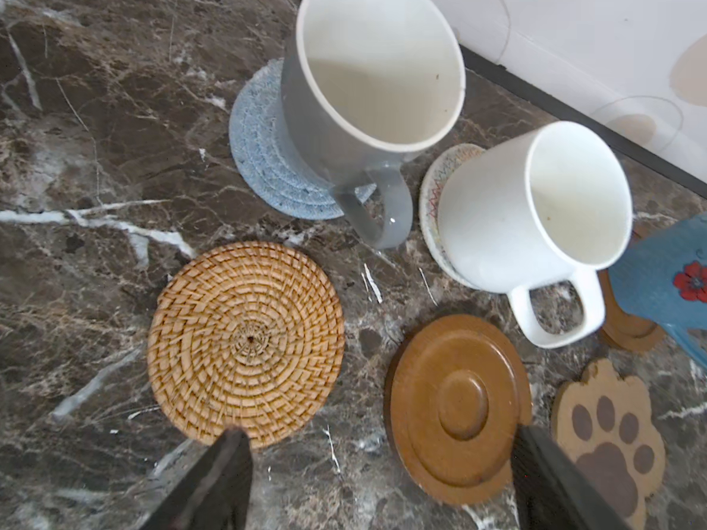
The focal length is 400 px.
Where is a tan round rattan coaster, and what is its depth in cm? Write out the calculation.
Pixel: (245, 337)
Edge pixels: (149, 336), (343, 350)
Span in pixels = sqrt((343 - 149)^2 + (350 - 336)^2) = 195 px
Real span: about 10.5 cm
Depth = focal length * real span / span in pixels = 400 * 10.5 / 195 = 21.5 cm
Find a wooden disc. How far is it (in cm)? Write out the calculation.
Pixel: (459, 399)
Edge pixels: (422, 329), (499, 490)
Span in pixels = sqrt((499 - 422)^2 + (490 - 329)^2) = 178 px
Real span: about 10.9 cm
Depth = focal length * real span / span in pixels = 400 * 10.9 / 178 = 24.5 cm
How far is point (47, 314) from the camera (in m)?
0.198
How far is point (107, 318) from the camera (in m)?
0.207
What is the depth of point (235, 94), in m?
0.257
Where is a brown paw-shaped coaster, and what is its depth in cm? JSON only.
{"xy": [606, 434], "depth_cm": 30.9}
